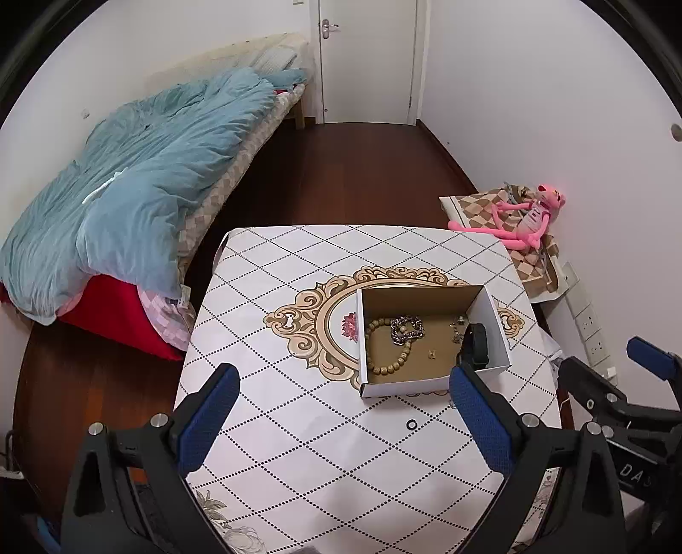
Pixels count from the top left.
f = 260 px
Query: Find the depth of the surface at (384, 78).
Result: 1.679 m.
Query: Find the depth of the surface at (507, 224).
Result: 0.832 m.
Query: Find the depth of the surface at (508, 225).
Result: 0.829 m.
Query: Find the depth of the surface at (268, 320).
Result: 0.369 m.
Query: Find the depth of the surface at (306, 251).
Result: 0.452 m.
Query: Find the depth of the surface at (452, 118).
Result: 1.358 m.
